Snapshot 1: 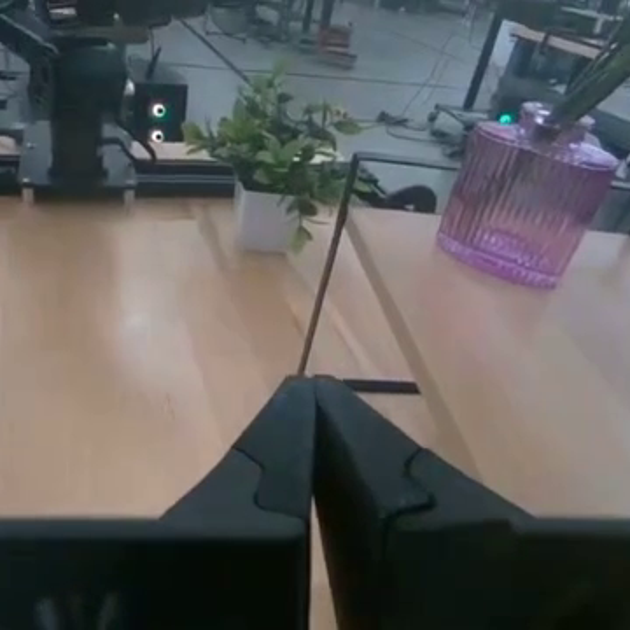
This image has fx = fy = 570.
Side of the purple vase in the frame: right.
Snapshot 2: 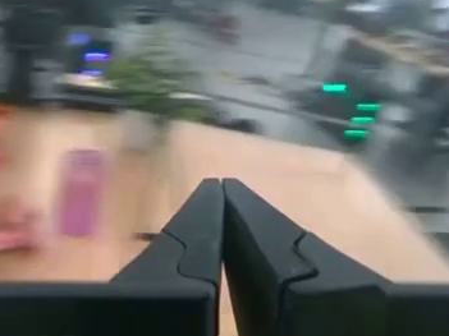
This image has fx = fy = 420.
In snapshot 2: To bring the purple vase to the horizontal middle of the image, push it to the right.
